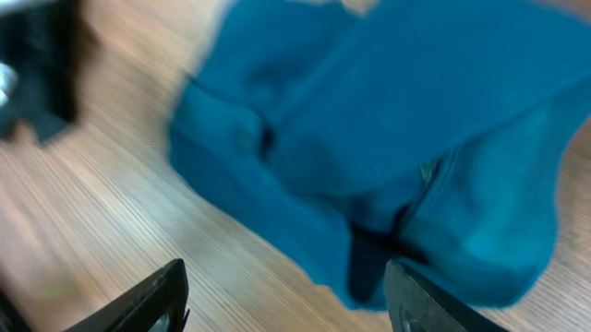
- fingers -> the black fabric garment at (35, 30): lateral, vertical, depth? Roughly is fine. Spell it out.
- left: twenty-six centimetres / up: seven centimetres / forward: twenty-five centimetres
